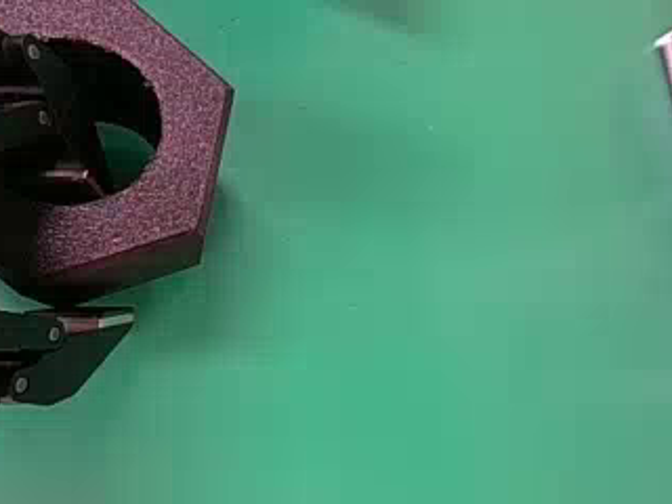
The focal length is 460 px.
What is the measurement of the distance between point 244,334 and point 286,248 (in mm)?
44

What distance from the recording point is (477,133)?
11.55 inches

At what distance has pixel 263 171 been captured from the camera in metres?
0.215

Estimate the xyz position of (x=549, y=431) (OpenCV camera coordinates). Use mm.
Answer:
(117, 99, 252)

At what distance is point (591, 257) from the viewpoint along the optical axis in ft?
1.026

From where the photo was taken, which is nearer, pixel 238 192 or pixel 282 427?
pixel 282 427

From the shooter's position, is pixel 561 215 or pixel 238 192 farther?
pixel 561 215

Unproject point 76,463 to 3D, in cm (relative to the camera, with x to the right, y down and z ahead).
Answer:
(-9.0, 7.3, 15.1)

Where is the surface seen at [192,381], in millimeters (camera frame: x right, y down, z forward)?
(-57, 51, 175)

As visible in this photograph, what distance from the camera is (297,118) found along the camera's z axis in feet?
0.763

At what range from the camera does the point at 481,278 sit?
0.261 meters

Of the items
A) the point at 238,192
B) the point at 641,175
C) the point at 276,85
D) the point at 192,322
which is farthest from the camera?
the point at 641,175

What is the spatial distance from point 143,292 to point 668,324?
0.353m

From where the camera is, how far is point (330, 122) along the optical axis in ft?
0.792

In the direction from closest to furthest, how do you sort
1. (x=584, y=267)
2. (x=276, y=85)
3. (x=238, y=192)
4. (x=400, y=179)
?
1. (x=238, y=192)
2. (x=276, y=85)
3. (x=400, y=179)
4. (x=584, y=267)

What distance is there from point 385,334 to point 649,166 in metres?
0.307

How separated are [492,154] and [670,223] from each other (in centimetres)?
19.1

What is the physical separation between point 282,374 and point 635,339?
0.252 m

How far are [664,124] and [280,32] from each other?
0.368 meters

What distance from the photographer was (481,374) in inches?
9.49

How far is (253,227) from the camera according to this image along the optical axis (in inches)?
8.05

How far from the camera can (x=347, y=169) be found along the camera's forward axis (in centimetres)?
23.8

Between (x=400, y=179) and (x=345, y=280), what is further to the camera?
(x=400, y=179)
